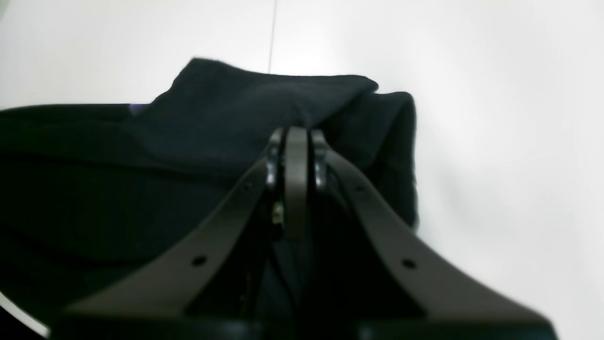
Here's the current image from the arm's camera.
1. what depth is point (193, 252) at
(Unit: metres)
0.061 metres
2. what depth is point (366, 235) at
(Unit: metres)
0.067 metres
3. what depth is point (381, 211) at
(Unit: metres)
0.074 metres
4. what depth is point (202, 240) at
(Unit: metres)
0.065 metres
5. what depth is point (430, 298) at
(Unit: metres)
0.049 metres
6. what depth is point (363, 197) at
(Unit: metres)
0.080 metres
